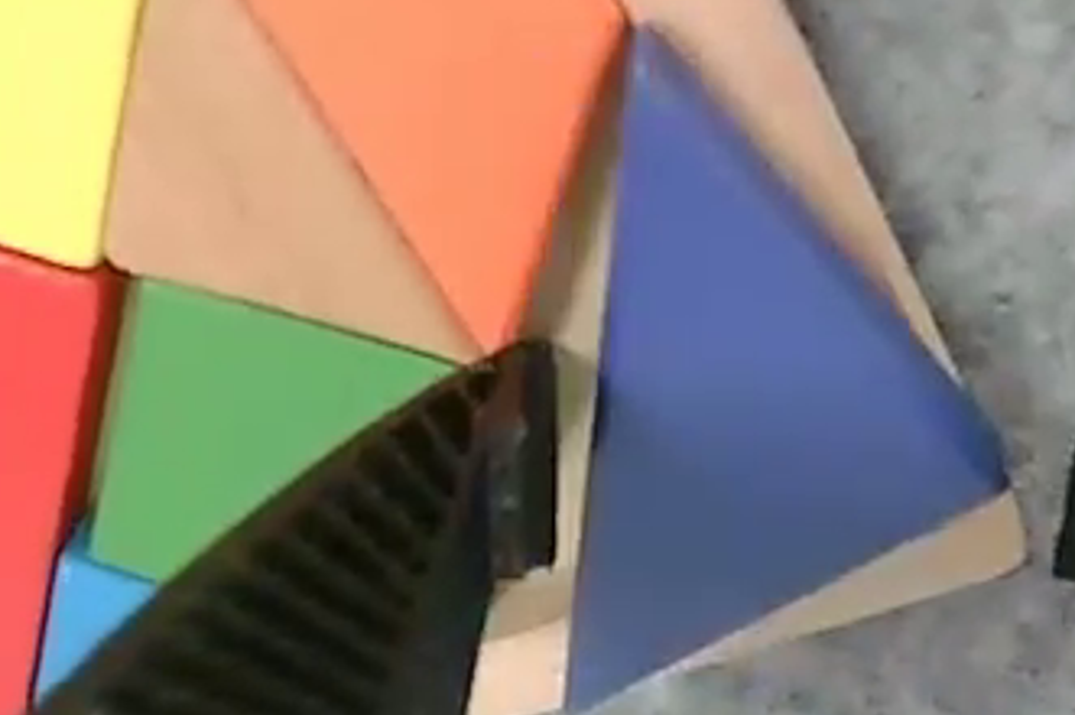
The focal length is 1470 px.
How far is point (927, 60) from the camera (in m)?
0.14
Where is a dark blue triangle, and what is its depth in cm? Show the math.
Position in the image: (784, 437)
Edge pixels: (603, 368), (972, 405)
Span in pixels = sqrt((972 - 603)^2 + (405 - 368)^2) = 371 px
Physical span ≈ 3.3 cm
Distance = focal length * physical span / span in pixels = 1470 * 3.3 / 371 = 13.1 cm
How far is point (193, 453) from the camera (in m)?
0.15
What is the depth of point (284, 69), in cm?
13.0
